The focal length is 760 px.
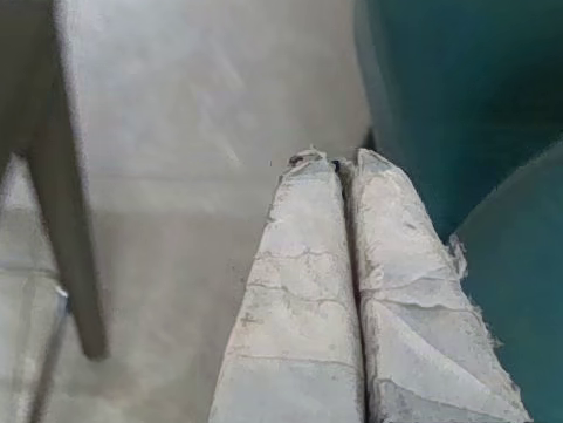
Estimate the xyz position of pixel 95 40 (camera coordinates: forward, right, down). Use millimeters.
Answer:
(1350, -330, -302)

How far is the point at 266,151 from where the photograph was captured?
49.57 inches

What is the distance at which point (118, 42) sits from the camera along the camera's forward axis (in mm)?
1356

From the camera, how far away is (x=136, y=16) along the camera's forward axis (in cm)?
140.1

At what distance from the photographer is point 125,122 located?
49.16 inches

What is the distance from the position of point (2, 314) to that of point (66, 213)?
1.221 feet

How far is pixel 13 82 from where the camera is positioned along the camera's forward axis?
0.491m

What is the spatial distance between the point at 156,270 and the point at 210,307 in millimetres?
97

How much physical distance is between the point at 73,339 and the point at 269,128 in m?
0.493

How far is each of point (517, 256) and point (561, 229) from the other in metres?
0.027

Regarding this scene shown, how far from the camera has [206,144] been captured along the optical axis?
1245 mm

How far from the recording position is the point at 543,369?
1.062 ft

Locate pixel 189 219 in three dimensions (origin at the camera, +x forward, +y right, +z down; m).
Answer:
(1.150, -0.140, 0.013)

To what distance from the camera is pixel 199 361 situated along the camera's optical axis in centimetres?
101.1

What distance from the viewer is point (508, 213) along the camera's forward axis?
0.283 m

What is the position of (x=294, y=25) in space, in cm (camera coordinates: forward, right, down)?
(145.7, 2.3, -35.3)

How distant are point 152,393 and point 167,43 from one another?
66.6 centimetres
